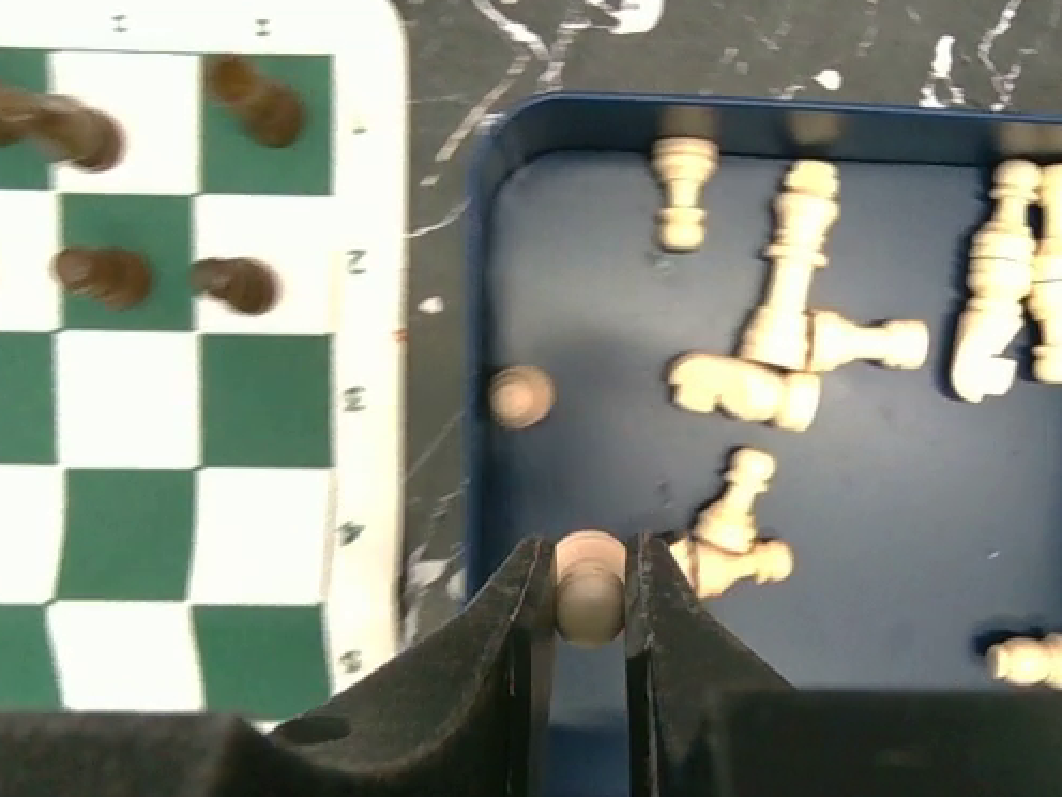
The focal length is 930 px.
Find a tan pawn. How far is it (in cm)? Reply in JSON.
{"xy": [759, 395], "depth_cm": 24.3}
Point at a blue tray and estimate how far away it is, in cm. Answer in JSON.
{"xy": [1048, 508], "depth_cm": 26.5}
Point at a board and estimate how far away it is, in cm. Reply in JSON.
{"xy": [65, 498], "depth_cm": 25.1}
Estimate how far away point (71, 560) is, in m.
0.252
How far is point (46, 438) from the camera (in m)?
0.250
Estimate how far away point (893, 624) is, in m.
0.266
